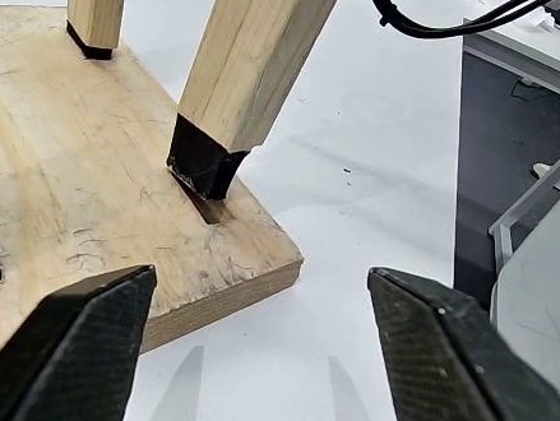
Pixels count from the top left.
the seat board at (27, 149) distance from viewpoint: 16.4 centimeters
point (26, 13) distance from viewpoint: 24.8 centimeters
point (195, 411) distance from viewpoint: 12.8 centimeters
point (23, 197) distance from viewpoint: 14.5 centimeters
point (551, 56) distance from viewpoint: 73.4 centimeters
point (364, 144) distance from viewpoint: 30.3 centimeters
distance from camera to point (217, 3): 14.6 centimeters
